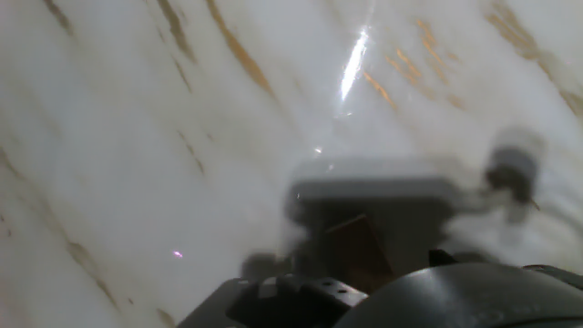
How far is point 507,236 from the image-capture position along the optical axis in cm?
23.1

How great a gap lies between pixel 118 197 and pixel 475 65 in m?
0.220

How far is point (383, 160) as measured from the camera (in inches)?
9.22

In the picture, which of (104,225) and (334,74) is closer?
(334,74)

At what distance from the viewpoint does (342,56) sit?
9.13 inches

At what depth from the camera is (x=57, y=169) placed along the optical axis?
0.832 feet

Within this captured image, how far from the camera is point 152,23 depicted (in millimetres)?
241

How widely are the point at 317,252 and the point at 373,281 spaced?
36mm

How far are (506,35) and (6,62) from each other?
0.292 metres

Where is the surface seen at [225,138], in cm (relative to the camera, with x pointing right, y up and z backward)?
(-4.2, 1.6, -24.2)

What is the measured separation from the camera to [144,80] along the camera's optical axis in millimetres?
244

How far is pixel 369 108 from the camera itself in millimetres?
233

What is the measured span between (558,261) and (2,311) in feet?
1.118

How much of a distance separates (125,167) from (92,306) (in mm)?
91

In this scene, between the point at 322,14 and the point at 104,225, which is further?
the point at 104,225

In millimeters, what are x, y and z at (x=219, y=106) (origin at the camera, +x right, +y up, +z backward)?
(-46, 35, -241)

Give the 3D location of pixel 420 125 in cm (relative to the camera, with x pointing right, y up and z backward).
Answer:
(6.9, 2.3, -23.1)

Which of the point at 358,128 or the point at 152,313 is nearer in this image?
the point at 358,128

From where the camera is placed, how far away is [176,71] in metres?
0.242

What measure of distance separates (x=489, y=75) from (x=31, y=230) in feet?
0.943

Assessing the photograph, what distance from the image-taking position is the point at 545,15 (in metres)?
0.221
